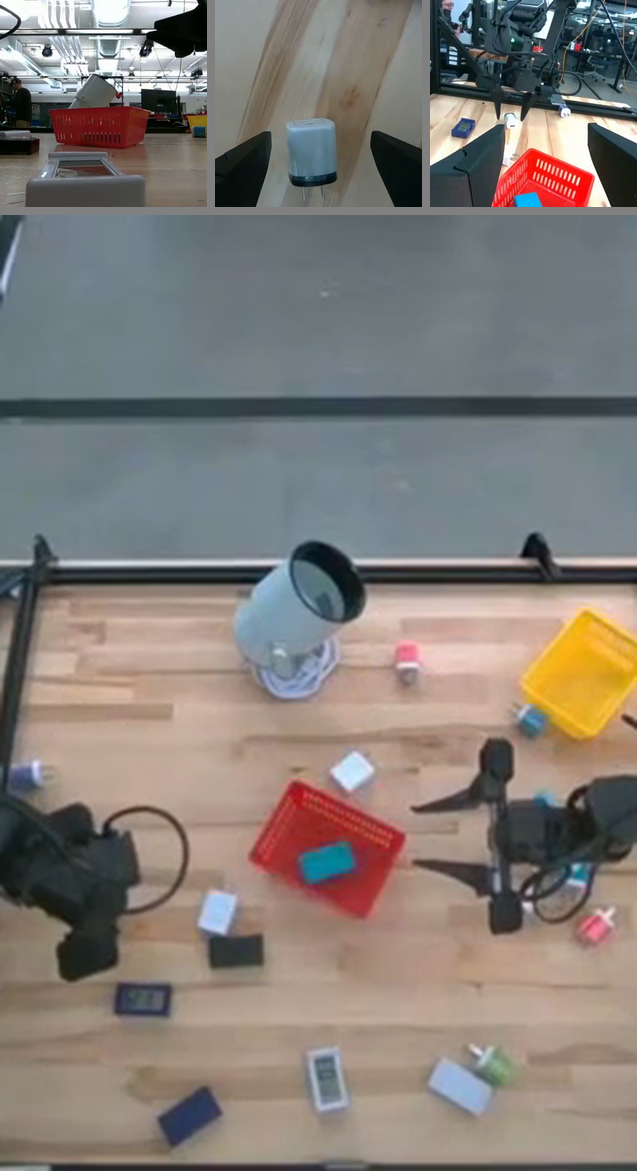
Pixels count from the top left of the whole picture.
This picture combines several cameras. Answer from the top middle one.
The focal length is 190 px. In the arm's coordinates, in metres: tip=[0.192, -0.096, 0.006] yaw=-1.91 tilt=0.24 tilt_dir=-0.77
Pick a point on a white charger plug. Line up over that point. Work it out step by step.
White charger plug: pixel (311, 151)
Going straight down, the gripper lands at: (322, 137)
Error right in the picture ≈ -0.007 m
Error up in the picture ≈ -0.005 m
Picture right, in the arm's axes = (cos(yaw), sin(yaw)) = (cos(-1.91), sin(-1.91)) = (-0.333, -0.943)
Picture up, in the arm's axes = (-sin(yaw), cos(yaw)) = (0.943, -0.333)
Move = error right × picture right + error up × picture up = -0.007 × (-0.333, -0.943) + (-0.005) × (0.943, -0.333) = (-0.002, 0.008) m
Target = tip + move = (0.192, -0.096) + (-0.002, 0.008) = (0.190, -0.088) m
Length of the move = √((-0.002)² + 0.008²) = 0.008 m
Lined up already (within 0.02 m)? 0.008 < 0.02, so yes
